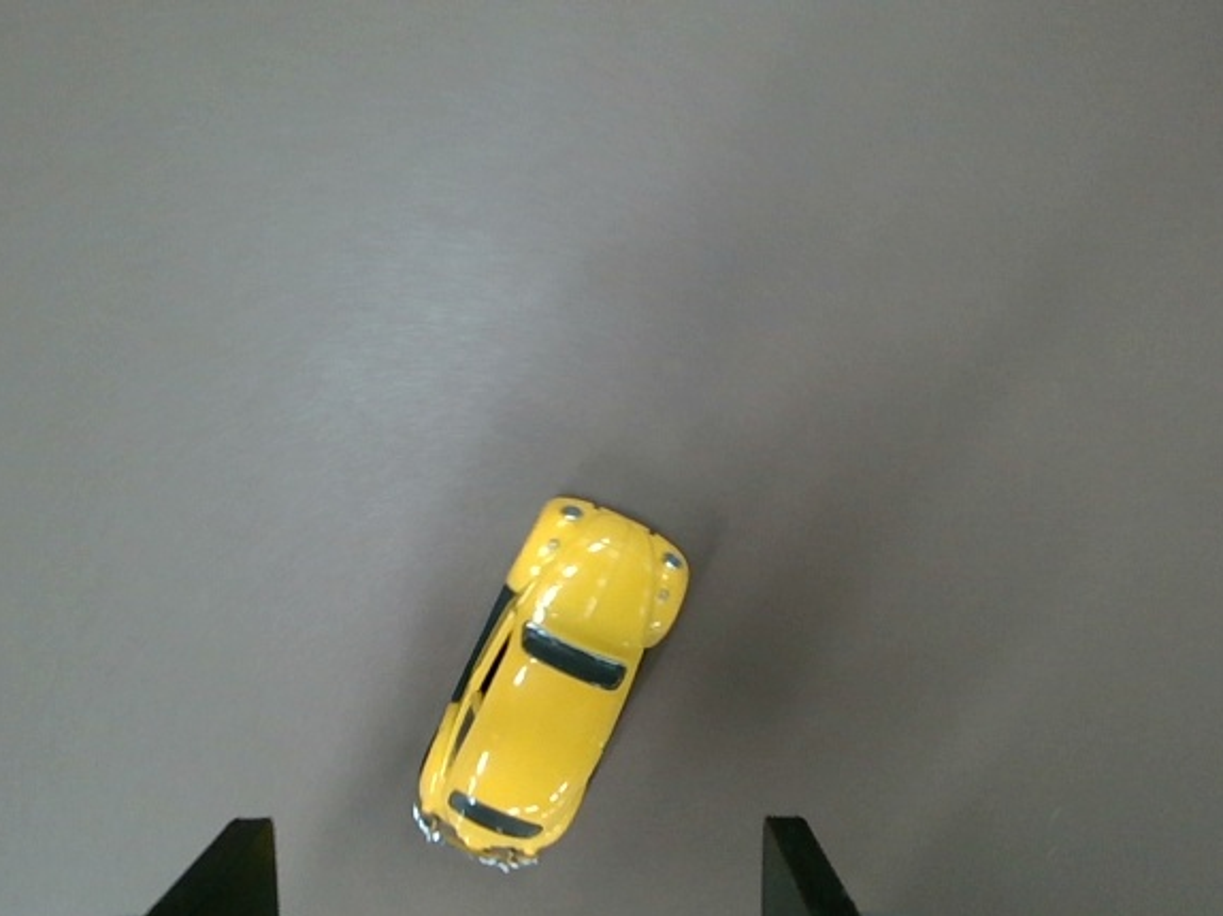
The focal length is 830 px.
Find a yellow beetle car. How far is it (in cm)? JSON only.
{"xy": [593, 595], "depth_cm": 21.8}
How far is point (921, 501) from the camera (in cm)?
24.4
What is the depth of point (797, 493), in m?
0.243
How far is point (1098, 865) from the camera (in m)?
0.260
